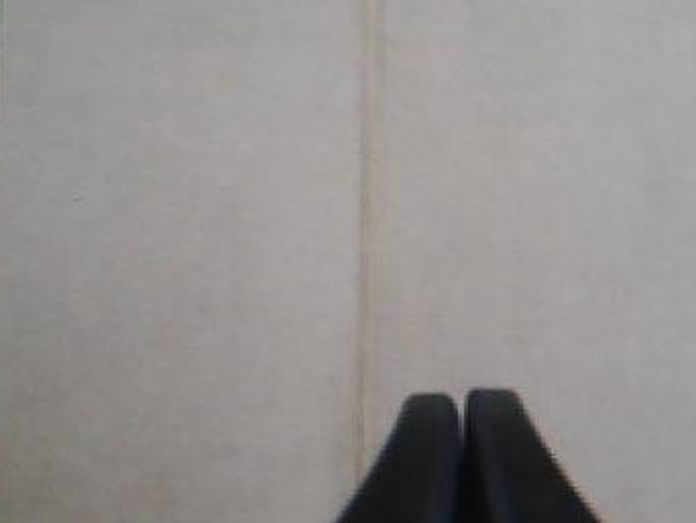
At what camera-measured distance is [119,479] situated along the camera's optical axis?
10.60 inches

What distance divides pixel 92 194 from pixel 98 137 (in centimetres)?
1.6

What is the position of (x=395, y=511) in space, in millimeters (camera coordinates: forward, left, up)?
(90, -4, -22)

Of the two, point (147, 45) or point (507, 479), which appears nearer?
point (507, 479)

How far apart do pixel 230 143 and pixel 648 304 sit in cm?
13.3

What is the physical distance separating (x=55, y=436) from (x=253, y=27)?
0.122 metres

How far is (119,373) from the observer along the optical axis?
272 mm

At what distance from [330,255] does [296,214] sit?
0.049ft

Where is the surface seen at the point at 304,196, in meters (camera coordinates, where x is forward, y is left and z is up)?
(0.286, 0.012, 0.018)

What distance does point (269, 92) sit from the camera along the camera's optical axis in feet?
0.943

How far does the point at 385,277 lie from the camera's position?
0.287 meters

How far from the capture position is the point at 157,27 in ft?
0.934

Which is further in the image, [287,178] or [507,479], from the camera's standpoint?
[287,178]

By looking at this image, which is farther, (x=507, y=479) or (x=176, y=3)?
(x=176, y=3)

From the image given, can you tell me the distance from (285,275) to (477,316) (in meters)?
0.056

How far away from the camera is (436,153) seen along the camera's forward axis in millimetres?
293

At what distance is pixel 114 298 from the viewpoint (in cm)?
27.4

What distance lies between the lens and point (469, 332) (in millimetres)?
289

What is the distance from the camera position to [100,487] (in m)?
0.268

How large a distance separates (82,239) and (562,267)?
0.443ft

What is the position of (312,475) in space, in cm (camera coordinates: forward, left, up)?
(27.7, 0.9, -5.7)
